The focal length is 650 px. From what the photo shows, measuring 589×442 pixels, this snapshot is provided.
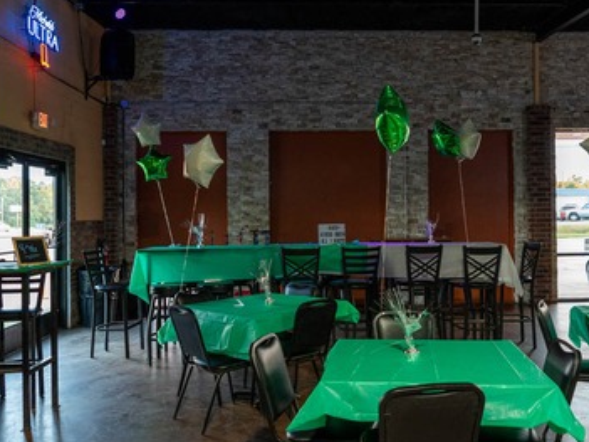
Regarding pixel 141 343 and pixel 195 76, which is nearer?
pixel 141 343

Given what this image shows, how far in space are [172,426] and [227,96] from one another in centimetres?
607

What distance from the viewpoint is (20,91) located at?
7.01 metres

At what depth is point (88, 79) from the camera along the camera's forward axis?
902cm

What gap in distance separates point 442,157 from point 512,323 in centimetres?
283

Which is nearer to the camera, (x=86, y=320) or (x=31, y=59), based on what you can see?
(x=31, y=59)

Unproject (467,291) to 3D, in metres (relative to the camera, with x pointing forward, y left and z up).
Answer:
(6.48, -1.75, -0.71)

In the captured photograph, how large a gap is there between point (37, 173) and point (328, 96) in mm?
4153

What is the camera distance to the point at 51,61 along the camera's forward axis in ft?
25.6

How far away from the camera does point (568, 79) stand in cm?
961

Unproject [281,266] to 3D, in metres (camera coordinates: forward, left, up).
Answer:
(7.29, 0.14, -0.50)

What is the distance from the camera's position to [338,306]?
16.9ft

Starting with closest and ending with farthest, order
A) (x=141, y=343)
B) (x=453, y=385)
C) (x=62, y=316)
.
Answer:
(x=453, y=385) → (x=141, y=343) → (x=62, y=316)

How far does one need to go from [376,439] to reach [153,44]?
806cm

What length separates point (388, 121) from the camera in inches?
245

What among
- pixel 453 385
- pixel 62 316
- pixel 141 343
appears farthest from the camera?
pixel 62 316

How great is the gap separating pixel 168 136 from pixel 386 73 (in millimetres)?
3363

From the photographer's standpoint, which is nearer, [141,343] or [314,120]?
[141,343]

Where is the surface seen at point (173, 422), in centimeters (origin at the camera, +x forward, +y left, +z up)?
(457, 82, -139)

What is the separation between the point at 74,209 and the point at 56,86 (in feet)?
4.98

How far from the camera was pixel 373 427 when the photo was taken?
9.66ft

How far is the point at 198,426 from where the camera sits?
4509mm

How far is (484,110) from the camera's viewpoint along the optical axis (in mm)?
9627
